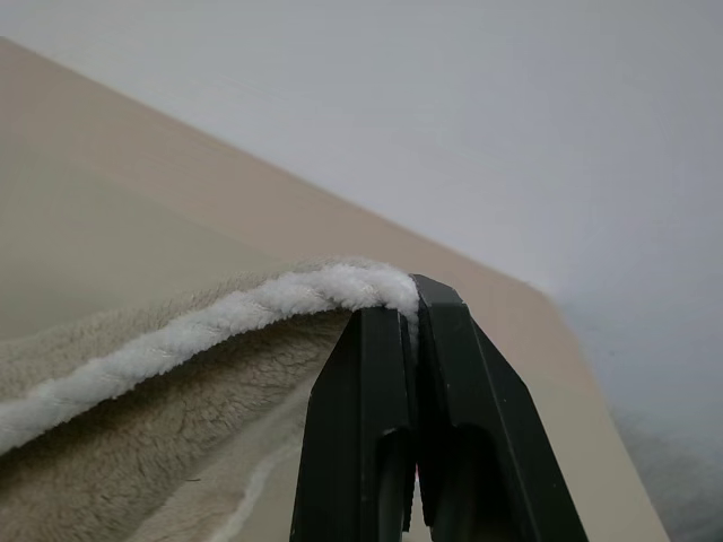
Prompt: I want to know how far pixel (190, 124) is from the camera.
Response: About 53.7 centimetres

Prompt: From pixel (203, 379), how far is pixel (441, 334)?
Response: About 4.5 centimetres

Prompt: Let me check the distance from pixel (189, 127) to pixel (190, 124).
Response: About 0.3 centimetres

Prompt: As seen in the photo, which lies farther from the camera: pixel (125, 58) or pixel (109, 374)?
Response: Pixel (125, 58)

Prompt: whats closer to the camera pixel (203, 379) or pixel (214, 492)
Response: Pixel (203, 379)

